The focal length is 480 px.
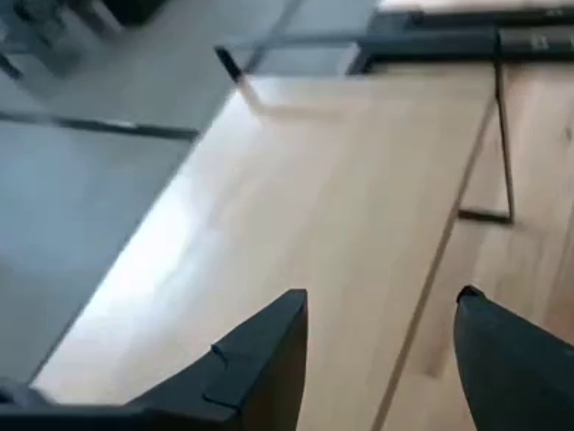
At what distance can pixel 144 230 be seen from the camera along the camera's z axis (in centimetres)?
31.9

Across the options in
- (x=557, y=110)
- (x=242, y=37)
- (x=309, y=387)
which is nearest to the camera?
(x=309, y=387)

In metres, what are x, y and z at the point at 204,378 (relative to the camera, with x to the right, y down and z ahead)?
(-0.011, 0.022, 0.065)

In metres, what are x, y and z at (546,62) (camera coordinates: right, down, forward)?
(0.256, -0.151, 0.443)

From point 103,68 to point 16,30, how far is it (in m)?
0.638

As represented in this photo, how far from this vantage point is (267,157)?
1.005 ft

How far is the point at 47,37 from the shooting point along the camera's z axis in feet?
10.171

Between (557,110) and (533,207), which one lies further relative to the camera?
(557,110)

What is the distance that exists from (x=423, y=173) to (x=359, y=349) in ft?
0.320

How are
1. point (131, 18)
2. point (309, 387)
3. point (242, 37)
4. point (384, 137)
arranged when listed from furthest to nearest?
point (131, 18) > point (242, 37) > point (384, 137) > point (309, 387)

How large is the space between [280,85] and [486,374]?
29.4 cm

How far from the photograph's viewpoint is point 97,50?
2.939 metres

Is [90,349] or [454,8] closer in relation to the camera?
[90,349]

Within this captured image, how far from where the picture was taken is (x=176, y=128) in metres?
2.113

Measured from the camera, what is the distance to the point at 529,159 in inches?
15.39

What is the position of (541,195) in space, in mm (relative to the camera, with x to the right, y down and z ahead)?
(208, -17, 367)

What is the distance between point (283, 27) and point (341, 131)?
6.908ft

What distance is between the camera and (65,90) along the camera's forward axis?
2813 mm

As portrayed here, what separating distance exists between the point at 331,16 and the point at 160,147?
93.7 cm

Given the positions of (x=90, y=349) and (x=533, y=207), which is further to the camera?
(x=533, y=207)

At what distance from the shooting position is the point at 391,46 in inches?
21.11

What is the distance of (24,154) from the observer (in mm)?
2564

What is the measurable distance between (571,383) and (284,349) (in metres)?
0.043
